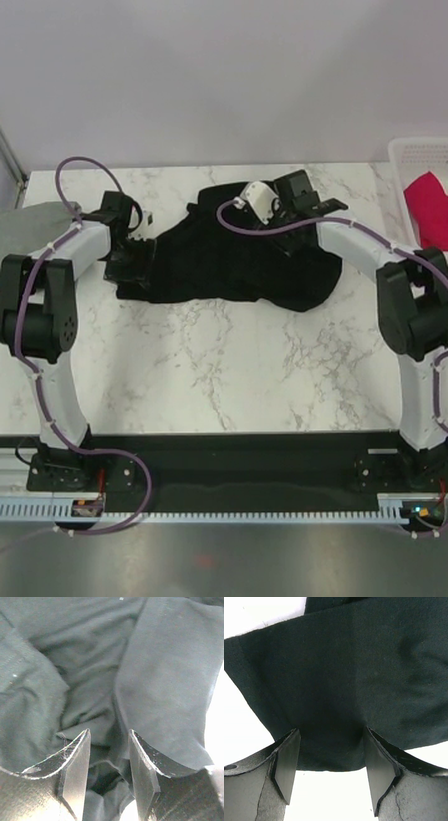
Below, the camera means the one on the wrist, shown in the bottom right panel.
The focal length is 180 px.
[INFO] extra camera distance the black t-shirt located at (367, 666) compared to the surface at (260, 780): 5.4 centimetres
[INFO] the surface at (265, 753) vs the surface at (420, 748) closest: the surface at (265, 753)
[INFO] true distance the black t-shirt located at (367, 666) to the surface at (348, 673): 1.4 centimetres
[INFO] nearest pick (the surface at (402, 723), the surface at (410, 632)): the surface at (410, 632)
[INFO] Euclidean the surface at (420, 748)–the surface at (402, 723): 4.3 centimetres
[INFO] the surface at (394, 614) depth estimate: 10.7 centimetres
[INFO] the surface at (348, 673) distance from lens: 12.3 centimetres
